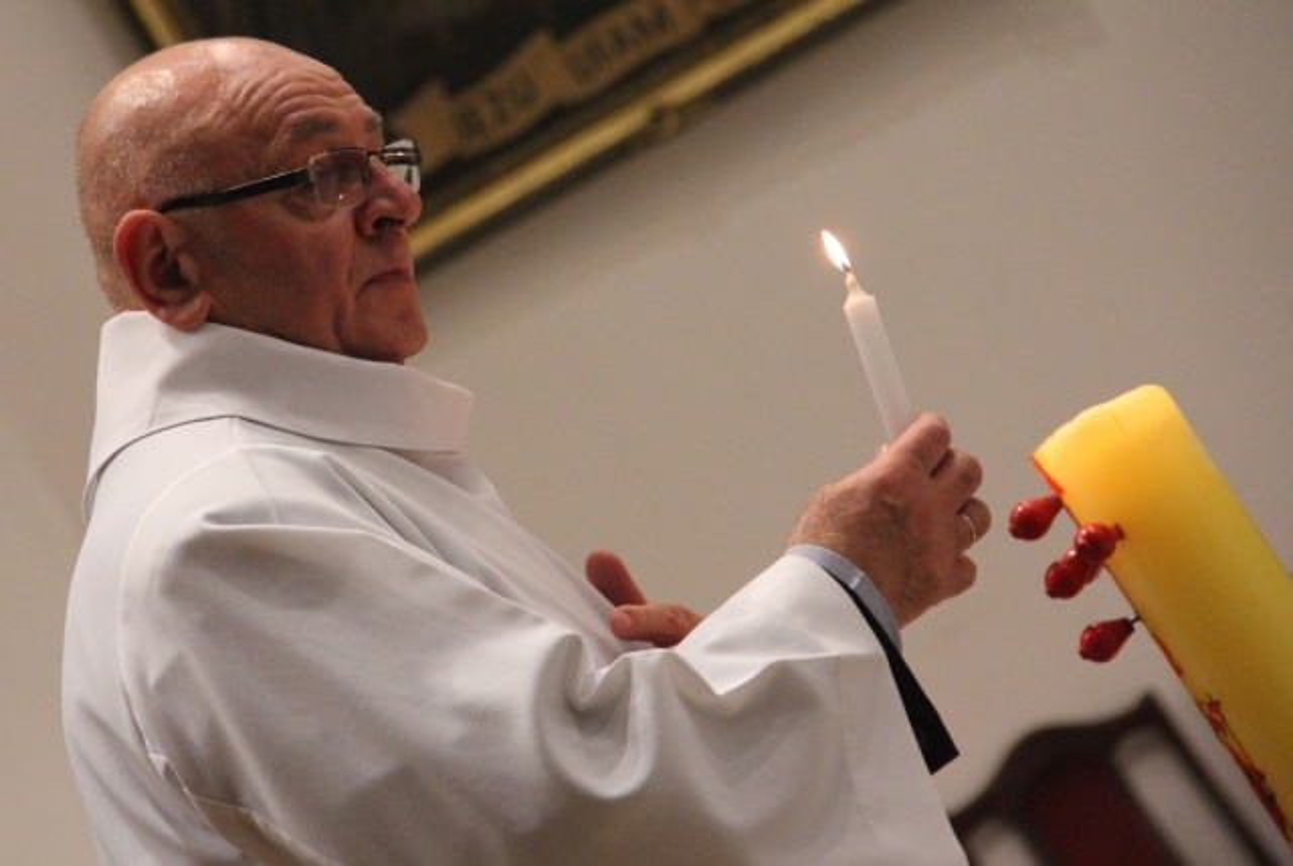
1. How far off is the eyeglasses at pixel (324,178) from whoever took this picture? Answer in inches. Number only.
59.8
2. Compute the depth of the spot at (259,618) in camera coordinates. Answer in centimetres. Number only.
129.6
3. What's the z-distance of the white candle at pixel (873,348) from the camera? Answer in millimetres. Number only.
1343
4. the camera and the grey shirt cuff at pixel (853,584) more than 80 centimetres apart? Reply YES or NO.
YES.
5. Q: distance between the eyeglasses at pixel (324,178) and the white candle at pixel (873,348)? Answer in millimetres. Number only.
362
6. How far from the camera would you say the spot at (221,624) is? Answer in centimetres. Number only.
129.6
